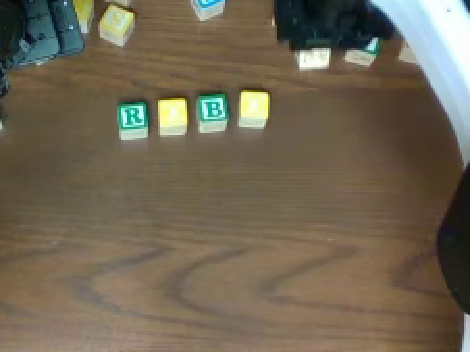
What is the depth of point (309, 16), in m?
0.776
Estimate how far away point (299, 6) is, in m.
0.782
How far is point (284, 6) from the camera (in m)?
0.782
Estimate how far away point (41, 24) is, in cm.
71.5
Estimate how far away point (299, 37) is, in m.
0.775
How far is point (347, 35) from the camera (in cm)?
77.6
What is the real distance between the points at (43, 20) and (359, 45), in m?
0.289
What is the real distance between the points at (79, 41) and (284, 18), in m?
0.185
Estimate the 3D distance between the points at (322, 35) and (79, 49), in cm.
21.5
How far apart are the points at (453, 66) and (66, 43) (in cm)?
32.4
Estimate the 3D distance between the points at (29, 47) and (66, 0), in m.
0.055
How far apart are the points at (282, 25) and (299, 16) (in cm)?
1.8
